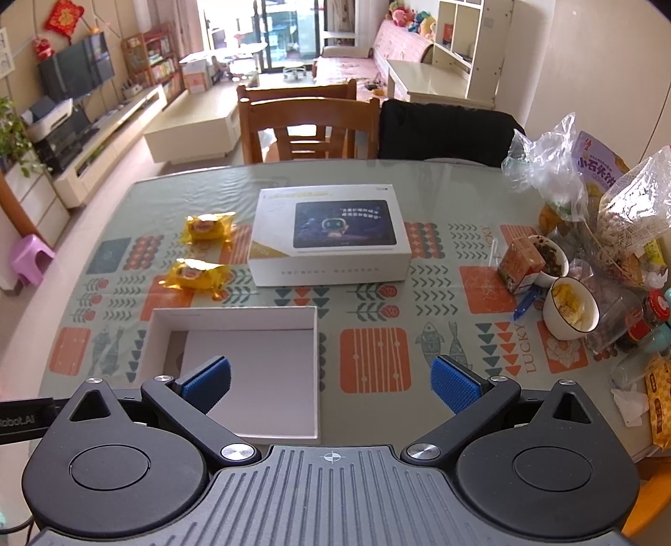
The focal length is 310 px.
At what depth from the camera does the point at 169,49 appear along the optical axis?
2.784 m

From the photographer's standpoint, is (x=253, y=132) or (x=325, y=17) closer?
(x=253, y=132)

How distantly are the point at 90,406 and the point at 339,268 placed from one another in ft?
1.440

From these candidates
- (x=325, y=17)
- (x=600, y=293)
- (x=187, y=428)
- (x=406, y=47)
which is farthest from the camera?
(x=325, y=17)

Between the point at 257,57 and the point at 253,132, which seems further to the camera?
the point at 257,57

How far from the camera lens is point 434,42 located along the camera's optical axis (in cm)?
140.3

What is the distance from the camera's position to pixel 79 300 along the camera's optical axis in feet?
1.695

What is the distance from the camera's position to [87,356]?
0.443m

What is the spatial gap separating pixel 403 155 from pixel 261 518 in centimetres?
90.7

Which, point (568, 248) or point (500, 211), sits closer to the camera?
point (568, 248)

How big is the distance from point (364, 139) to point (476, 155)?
34.1 centimetres

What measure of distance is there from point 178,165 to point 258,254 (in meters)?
2.227

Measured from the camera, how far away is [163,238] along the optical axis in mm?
609

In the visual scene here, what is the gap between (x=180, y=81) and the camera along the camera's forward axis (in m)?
3.223

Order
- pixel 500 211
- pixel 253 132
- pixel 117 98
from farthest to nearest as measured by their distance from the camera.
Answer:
pixel 117 98 → pixel 253 132 → pixel 500 211

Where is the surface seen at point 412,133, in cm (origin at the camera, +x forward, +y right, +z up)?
(78.0, 22.4, 42.9)

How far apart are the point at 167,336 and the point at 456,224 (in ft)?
1.928

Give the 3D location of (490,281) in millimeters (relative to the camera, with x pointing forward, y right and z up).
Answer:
(527, 293, 12)

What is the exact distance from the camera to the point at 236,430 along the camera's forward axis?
383 mm

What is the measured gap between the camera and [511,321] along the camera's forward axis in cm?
47.6

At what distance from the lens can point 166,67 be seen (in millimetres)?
2881

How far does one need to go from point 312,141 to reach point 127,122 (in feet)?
9.383

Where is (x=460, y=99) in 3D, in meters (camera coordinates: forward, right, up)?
(1.185, 0.600, 0.877)
